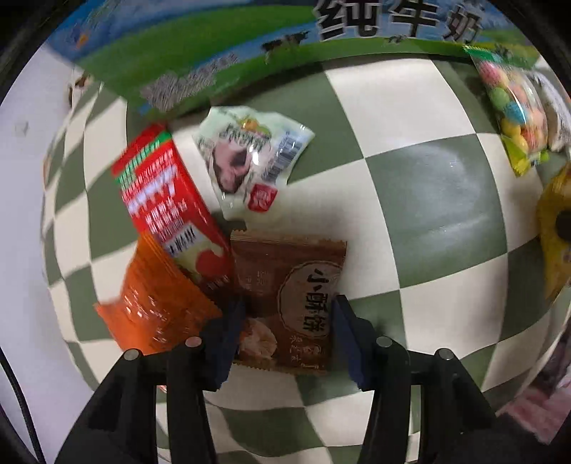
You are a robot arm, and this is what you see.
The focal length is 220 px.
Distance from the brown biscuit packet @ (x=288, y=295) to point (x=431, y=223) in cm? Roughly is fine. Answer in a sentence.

Taking depth into account, point (x=431, y=223) and the brown biscuit packet @ (x=288, y=295) are 7 cm apart.

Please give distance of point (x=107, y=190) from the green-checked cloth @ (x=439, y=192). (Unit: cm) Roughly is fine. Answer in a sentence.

The distance separating point (x=107, y=190) and the green-checked cloth @ (x=439, y=192) is roughly 21 cm.

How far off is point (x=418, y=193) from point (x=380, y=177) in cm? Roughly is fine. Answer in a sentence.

distance from point (x=380, y=177) to point (x=418, y=193) is roughly 2 cm

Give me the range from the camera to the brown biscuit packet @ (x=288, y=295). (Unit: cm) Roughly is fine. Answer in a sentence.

Seen from the camera, the brown biscuit packet @ (x=288, y=295) lies at a depth of 10 cm.

